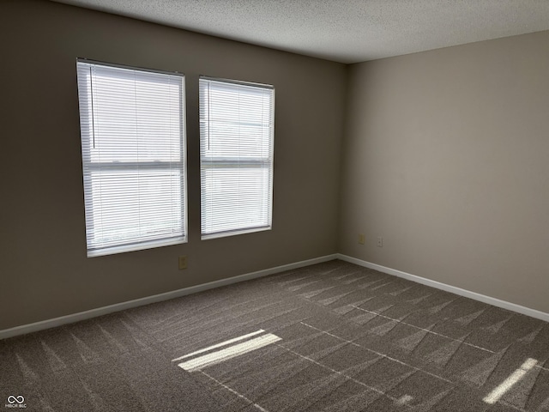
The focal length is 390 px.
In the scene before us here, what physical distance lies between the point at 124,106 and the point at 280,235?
2092mm

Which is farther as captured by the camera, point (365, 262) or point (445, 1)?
point (365, 262)

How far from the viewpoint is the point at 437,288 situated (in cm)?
398

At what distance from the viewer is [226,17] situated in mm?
2963

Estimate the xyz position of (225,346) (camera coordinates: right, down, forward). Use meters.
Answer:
(-0.35, 0.99, 2.77)

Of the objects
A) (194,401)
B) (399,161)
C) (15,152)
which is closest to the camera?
(194,401)

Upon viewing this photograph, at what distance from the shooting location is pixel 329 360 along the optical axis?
262cm

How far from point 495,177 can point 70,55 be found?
3.61 metres

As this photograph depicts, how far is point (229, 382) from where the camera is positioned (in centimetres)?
235

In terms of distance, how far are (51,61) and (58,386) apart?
2155 mm

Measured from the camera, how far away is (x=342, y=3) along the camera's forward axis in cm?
262

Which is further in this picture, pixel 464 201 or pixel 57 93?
pixel 464 201

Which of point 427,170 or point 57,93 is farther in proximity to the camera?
point 427,170

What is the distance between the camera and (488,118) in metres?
3.52

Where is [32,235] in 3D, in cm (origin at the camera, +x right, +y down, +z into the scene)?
(-175, 21, 283)

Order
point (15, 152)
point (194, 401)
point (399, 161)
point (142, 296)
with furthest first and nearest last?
point (399, 161) > point (142, 296) > point (15, 152) > point (194, 401)

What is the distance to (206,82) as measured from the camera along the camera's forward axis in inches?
141

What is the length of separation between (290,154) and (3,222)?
106 inches

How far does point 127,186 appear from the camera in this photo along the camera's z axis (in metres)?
3.25

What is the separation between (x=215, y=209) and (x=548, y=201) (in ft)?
9.44

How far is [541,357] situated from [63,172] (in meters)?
3.64

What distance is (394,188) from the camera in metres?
4.33

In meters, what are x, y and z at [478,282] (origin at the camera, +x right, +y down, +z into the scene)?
(1.92, 0.72, 3.69)
